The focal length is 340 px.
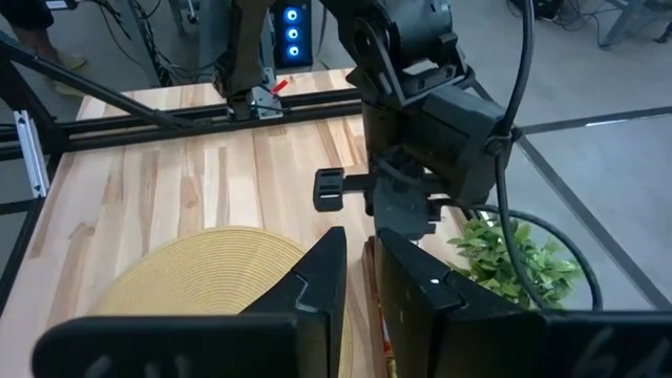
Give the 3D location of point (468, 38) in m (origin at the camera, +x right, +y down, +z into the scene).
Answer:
(1.143, -1.249, 2.857)

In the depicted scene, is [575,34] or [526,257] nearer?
[526,257]

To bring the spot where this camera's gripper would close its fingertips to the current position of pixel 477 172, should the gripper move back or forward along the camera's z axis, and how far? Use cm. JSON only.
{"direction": "forward", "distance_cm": 14.3}

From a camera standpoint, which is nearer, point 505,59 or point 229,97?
point 229,97

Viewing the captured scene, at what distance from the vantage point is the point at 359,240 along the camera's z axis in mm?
570

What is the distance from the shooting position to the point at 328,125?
2.482 feet

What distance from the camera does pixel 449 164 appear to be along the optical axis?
0.826ft

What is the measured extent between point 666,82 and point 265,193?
10.885 feet

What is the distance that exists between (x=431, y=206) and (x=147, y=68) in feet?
6.00

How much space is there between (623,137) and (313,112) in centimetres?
232.0

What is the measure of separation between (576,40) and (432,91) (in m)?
3.54

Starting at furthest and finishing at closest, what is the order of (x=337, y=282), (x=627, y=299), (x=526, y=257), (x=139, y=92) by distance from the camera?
(x=627, y=299)
(x=139, y=92)
(x=526, y=257)
(x=337, y=282)

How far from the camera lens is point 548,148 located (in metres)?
2.02

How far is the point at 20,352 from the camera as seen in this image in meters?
0.45

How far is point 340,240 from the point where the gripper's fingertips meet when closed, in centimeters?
1.9

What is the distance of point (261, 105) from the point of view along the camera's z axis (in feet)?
2.42

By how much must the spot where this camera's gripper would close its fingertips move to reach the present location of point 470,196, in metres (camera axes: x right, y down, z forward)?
(0.098, -0.010, 0.160)

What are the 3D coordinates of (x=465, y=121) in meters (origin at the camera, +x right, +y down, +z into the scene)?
(0.093, -0.046, 0.239)

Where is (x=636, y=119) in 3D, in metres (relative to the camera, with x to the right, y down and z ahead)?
(2.014, -0.444, 2.234)

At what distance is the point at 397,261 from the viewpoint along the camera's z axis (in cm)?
8.4

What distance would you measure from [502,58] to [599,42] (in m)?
0.99

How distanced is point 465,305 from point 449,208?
0.59m

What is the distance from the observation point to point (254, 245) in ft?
1.83

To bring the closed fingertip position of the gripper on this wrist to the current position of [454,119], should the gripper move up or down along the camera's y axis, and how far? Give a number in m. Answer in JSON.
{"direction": "up", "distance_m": 0.067}

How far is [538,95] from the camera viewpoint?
2.37 meters

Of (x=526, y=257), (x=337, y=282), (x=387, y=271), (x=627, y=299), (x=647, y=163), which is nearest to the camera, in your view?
(x=337, y=282)

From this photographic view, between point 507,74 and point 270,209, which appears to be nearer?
point 270,209
